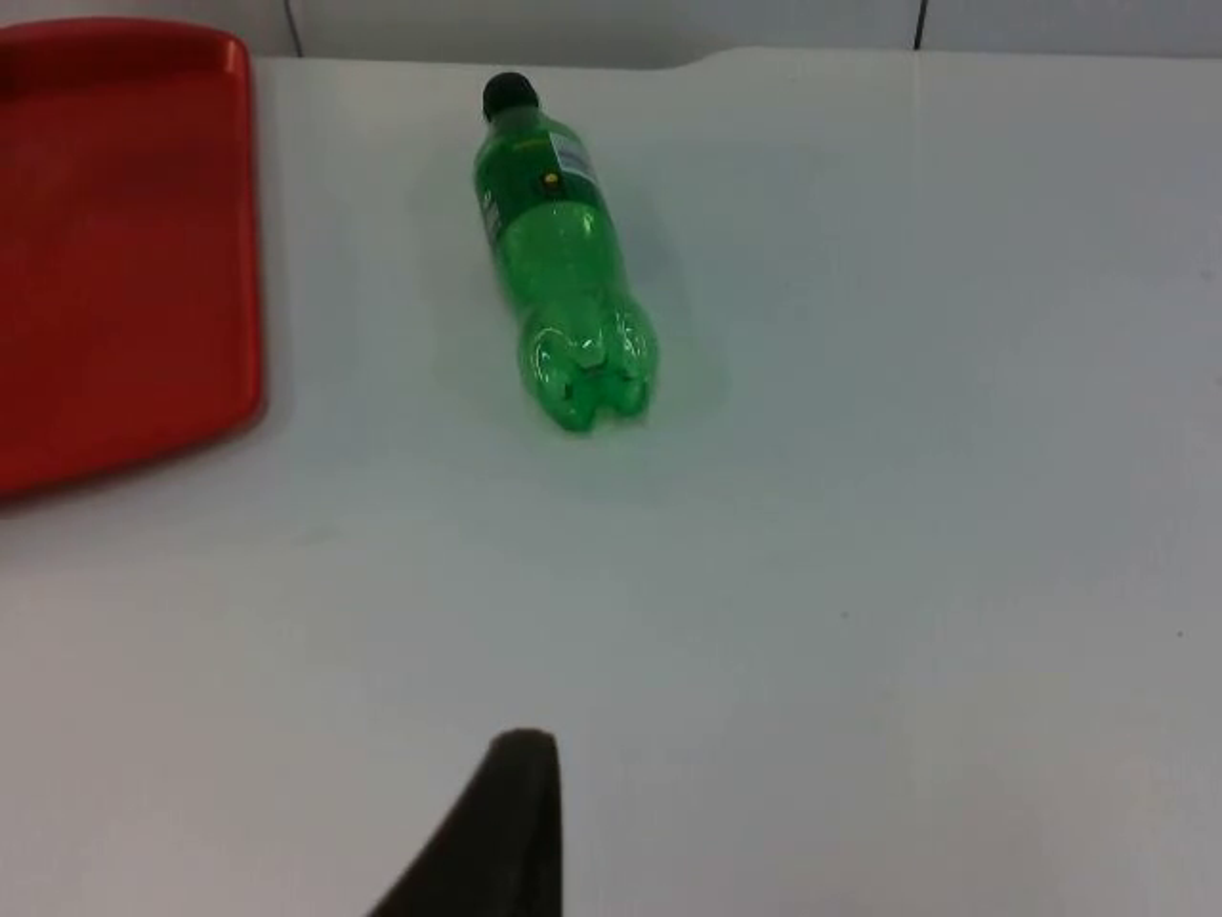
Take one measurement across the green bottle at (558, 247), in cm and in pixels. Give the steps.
Real span ≈ 5.5 cm
Endpoints: (498, 263), (613, 234)
Apparent span = √((613 − 498)² + (263 − 234)²) = 119 px
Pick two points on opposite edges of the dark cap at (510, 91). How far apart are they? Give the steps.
Real span ≈ 2.7 cm
Endpoints: (484, 99), (531, 86)
Apparent span = √((531 − 484)² + (99 − 86)²) = 49 px
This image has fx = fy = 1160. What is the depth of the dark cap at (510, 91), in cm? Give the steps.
Depth = focal length × real span / apparent span = 1160 × 2.7 / 49 = 63.9 cm
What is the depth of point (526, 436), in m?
0.519
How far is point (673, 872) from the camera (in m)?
0.388
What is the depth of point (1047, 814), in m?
0.395
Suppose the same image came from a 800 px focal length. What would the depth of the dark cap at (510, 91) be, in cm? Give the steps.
Depth = focal length × real span / apparent span = 800 × 2.7 / 49 = 44.1 cm
